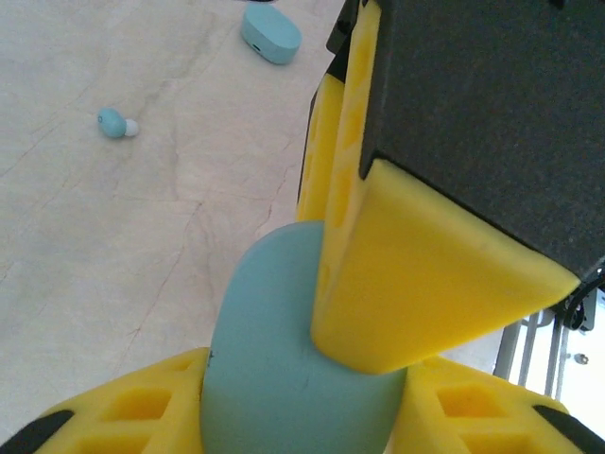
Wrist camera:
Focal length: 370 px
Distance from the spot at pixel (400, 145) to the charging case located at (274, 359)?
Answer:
~4.6 cm
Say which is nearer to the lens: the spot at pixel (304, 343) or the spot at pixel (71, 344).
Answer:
the spot at pixel (304, 343)
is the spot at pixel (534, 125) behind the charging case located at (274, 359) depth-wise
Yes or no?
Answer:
no
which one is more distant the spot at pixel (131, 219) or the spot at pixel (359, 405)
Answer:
the spot at pixel (131, 219)
